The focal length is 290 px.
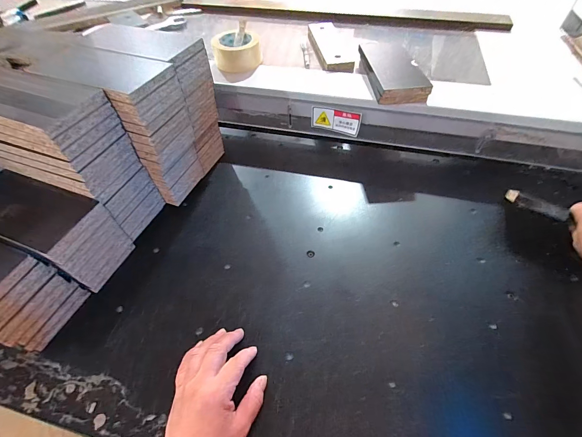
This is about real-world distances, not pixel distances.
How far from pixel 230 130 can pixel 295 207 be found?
280 mm

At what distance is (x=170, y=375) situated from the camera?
37.4 centimetres

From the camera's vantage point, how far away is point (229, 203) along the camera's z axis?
1.843 ft

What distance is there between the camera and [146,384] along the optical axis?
0.369 metres

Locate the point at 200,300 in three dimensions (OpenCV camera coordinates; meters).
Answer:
(-0.135, 0.121, 0.433)

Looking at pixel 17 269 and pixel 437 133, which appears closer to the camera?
pixel 17 269

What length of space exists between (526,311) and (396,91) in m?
0.403

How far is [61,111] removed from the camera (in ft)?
1.173

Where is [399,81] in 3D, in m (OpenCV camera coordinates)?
(0.197, -0.248, 0.531)

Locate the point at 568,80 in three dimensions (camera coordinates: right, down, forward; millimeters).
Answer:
(551, -274, 580)

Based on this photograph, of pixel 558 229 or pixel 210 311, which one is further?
pixel 558 229

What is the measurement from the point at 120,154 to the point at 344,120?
405 millimetres

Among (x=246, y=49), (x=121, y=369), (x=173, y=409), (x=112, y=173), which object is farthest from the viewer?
(x=246, y=49)

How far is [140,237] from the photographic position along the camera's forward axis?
51.5 centimetres

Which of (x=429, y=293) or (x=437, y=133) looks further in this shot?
(x=437, y=133)

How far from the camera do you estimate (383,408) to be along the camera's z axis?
344mm

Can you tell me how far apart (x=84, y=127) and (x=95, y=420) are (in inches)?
14.07

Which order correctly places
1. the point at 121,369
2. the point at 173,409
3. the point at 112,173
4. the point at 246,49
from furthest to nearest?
the point at 246,49 > the point at 112,173 > the point at 121,369 > the point at 173,409

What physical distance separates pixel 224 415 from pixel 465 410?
0.279 meters

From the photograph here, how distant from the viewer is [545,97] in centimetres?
54.6

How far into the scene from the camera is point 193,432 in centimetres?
29.4

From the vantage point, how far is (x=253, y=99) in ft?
2.032

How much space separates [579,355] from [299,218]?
431 millimetres
